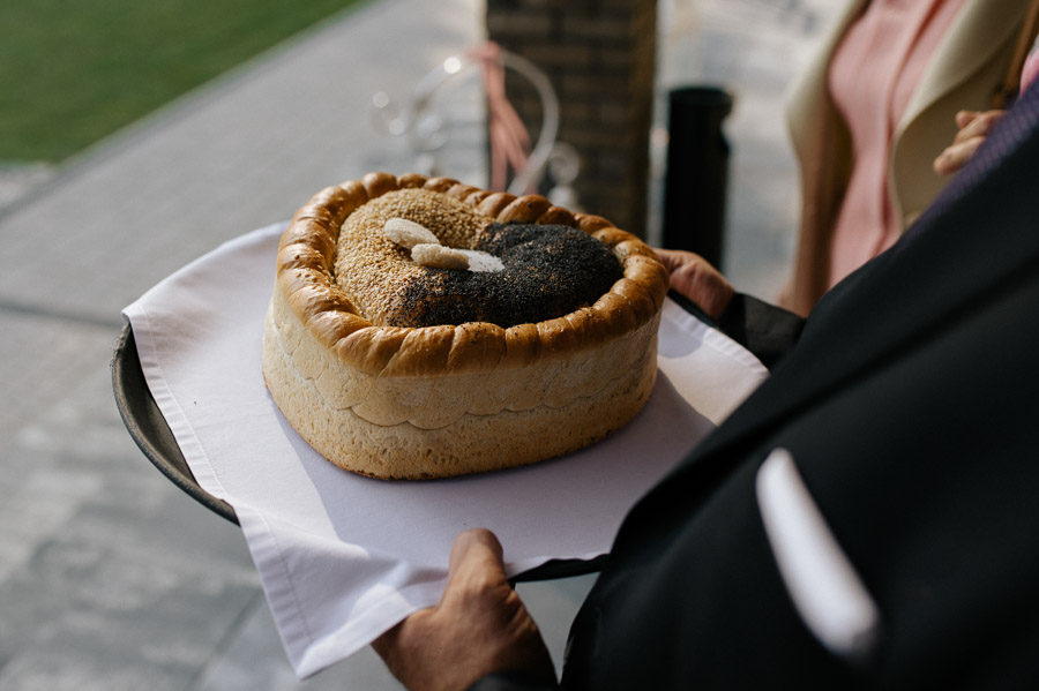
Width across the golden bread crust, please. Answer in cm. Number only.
27.2
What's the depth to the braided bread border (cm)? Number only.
82.3
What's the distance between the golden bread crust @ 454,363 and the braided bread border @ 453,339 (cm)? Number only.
1.6
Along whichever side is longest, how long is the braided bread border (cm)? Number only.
26.5
